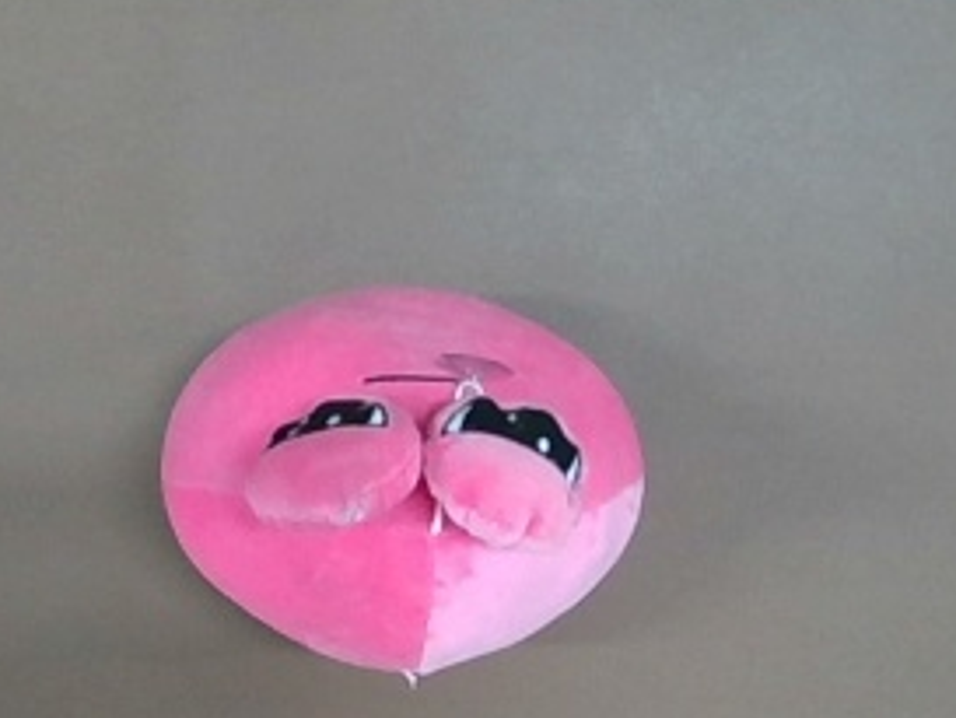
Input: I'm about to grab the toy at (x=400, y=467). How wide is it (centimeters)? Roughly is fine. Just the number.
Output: 17
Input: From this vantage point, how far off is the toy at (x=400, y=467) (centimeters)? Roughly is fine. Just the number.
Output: 43
